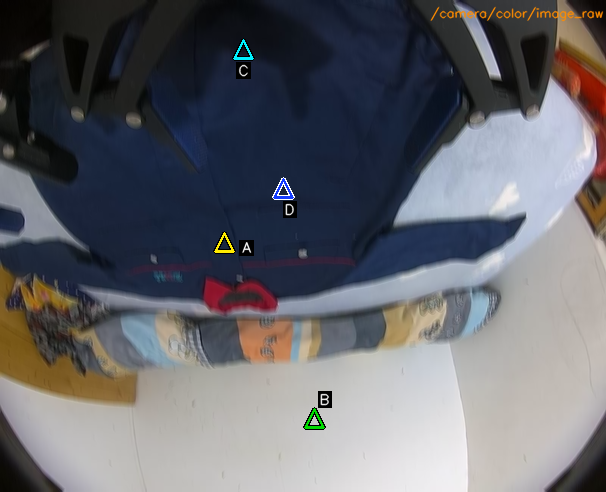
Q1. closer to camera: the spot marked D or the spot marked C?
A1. The spot marked C.

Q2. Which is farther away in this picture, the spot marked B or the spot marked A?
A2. The spot marked B.

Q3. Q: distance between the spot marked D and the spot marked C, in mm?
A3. 171 mm.

